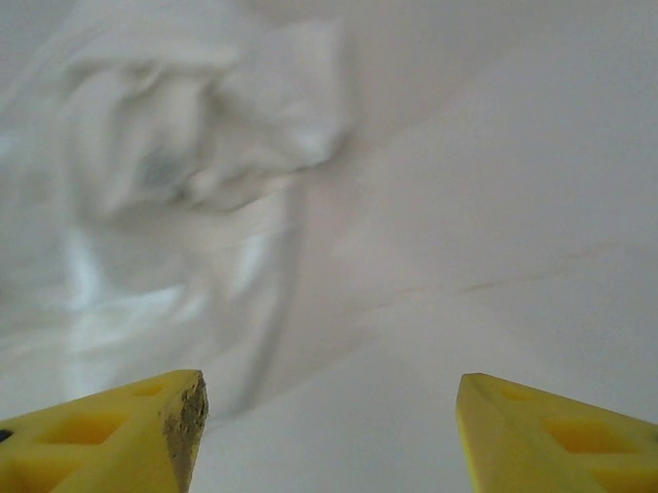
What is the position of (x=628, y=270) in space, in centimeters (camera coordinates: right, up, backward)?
(18.3, -1.5, -24.2)

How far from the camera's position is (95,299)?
0.27 m

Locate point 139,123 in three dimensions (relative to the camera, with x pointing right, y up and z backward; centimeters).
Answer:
(-10.5, 6.9, -22.5)

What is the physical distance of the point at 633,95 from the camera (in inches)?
10.53

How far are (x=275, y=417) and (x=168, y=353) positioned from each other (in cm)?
7.9

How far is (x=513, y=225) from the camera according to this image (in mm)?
255

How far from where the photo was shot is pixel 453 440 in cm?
22.9

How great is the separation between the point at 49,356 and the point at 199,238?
123 millimetres

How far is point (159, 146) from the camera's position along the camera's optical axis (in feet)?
0.75

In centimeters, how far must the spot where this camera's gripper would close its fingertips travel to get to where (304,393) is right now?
15.9

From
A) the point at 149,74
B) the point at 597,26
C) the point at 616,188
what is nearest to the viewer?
the point at 149,74

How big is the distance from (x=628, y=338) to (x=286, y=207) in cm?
22.2

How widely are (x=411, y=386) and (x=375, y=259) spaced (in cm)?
8.0

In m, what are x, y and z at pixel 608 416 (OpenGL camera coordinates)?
(0.049, -0.030, -0.070)

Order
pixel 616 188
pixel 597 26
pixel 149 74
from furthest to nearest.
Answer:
pixel 597 26, pixel 616 188, pixel 149 74

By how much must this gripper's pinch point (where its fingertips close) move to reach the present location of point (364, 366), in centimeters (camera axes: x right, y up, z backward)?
(2.1, -3.9, -15.0)

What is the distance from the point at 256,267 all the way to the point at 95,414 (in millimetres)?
192

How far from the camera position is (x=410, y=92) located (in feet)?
0.93

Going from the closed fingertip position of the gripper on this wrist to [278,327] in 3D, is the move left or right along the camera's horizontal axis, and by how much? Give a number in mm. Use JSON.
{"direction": "left", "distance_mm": 32}

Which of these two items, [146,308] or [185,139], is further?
[146,308]

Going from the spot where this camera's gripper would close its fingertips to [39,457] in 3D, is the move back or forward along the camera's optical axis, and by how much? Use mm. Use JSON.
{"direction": "back", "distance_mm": 35}

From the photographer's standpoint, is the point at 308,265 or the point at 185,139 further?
the point at 308,265

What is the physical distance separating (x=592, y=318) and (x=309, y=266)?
0.17 meters

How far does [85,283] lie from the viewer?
10.53 inches

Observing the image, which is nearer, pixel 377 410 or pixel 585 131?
pixel 377 410

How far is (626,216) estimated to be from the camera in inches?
9.84

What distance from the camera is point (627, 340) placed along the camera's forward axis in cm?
23.4
